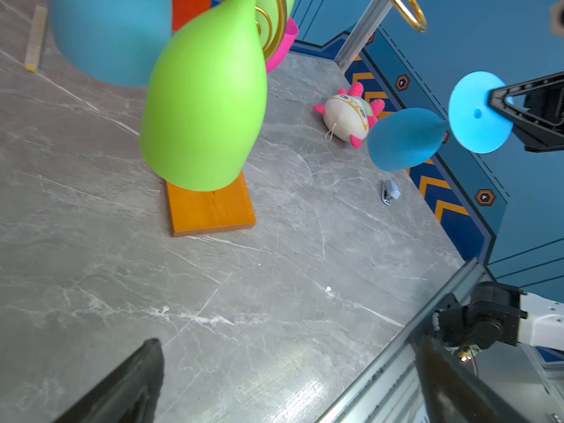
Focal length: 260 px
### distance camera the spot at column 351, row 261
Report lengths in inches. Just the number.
19

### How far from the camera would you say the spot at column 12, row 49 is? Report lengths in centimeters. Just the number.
37

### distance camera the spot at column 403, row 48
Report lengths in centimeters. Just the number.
76

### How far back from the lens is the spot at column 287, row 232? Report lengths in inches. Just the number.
18

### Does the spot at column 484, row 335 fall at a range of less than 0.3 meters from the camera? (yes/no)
no

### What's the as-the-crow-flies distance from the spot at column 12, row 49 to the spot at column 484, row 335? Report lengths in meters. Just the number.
0.82

